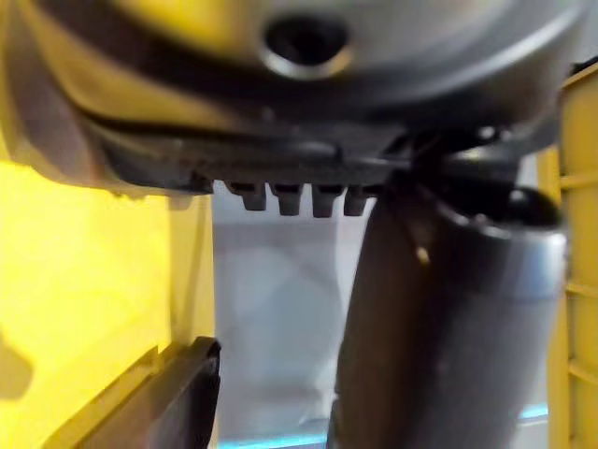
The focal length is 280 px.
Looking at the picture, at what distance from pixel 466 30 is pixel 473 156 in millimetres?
18

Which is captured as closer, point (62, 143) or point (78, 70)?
point (78, 70)

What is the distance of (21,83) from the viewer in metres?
0.11

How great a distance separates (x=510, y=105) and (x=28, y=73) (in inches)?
6.01

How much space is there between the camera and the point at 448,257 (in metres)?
0.04

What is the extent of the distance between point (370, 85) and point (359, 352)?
0.05m

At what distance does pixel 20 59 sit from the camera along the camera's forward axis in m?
0.10

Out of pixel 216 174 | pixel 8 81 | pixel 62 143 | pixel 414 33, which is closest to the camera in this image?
pixel 414 33

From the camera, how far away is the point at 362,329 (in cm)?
5.9

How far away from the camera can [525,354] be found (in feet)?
0.14

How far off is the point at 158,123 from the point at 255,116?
0.054 feet

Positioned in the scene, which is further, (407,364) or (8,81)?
(8,81)

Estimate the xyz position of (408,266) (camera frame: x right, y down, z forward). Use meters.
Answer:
(0.017, 0.005, 0.048)

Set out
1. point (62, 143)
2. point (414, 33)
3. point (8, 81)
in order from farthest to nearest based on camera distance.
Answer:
point (62, 143)
point (8, 81)
point (414, 33)

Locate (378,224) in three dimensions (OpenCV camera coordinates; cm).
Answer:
(1.3, -0.3, 5.5)

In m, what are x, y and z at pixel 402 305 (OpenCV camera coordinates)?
(0.016, 0.012, 0.049)

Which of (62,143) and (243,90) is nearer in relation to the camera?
(243,90)

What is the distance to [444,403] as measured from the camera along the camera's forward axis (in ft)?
0.15

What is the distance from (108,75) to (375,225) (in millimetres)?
50

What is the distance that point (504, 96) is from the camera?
43 mm

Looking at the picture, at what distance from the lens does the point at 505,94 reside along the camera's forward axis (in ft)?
0.14

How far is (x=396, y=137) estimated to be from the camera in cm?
4.6

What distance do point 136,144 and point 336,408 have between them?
79 mm
